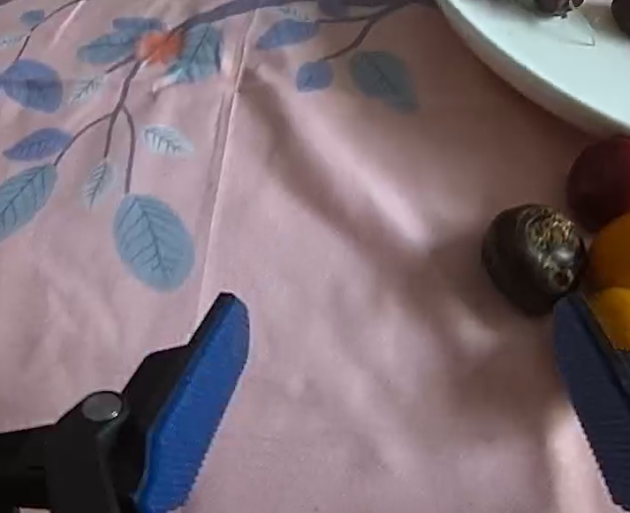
Tell me how far into the scene point (11, 340) sits, measured from the camera. Use cm. A rough figure will do. Return JSON. Answer: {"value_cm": 17}
From the camera's point of view, which is nearer: point (466, 506) or point (280, 126)? Return JSON. Answer: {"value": "point (466, 506)"}
How much distance separates the camera from the brown passion fruit @ (533, 257)? Use cm. A rough figure will do. Return JSON. Answer: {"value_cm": 17}
Taking point (605, 444) as the closer one, how much farther is point (512, 68)? Use cm. A rough figure will do. Return JSON. Answer: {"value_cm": 12}
What distance separates the brown passion fruit @ (533, 257) from point (280, 126)? Use cm. A rough figure will do. Return JSON. Answer: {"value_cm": 11}
Estimate the distance between the camera and point (109, 340). Use cm. A rough figure will do. Return JSON. Answer: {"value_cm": 17}
